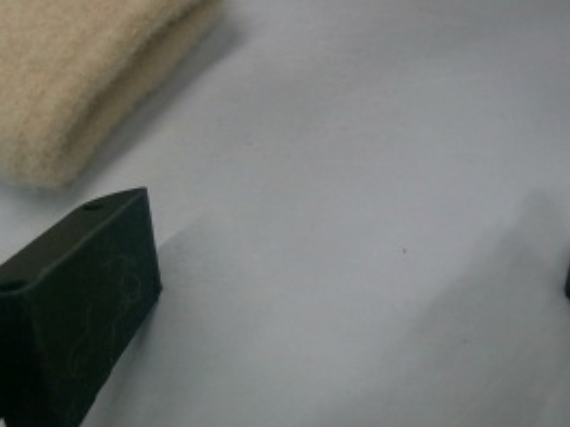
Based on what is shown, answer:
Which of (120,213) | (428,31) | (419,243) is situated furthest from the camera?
(428,31)

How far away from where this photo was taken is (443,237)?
0.104 meters

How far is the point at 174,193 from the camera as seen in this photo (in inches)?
4.44

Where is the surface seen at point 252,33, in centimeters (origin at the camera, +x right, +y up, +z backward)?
(-0.9, 5.0, -13.3)

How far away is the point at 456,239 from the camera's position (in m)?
0.103

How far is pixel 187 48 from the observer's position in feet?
0.410

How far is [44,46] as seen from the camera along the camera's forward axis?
0.106m

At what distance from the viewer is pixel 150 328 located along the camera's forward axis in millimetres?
99

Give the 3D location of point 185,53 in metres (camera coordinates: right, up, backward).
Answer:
(-0.025, 0.041, -0.125)

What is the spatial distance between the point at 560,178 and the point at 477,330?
0.045m

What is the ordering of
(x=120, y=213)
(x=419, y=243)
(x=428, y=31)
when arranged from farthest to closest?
(x=428, y=31), (x=419, y=243), (x=120, y=213)

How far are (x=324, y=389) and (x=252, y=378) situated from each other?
0.047ft

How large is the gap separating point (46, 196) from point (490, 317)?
10.3cm

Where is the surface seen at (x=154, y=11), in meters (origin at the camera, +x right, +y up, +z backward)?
(-0.028, 0.044, -0.108)

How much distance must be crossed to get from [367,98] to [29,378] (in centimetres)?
9.5

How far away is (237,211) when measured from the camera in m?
0.110

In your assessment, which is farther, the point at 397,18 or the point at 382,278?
the point at 397,18

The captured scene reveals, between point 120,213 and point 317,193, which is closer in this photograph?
point 120,213

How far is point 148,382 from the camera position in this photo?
0.094m

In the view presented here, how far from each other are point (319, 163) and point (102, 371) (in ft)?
0.210

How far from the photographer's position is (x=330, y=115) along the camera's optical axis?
0.120 m

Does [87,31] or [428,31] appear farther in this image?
[428,31]

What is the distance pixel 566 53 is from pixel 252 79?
8.8 centimetres
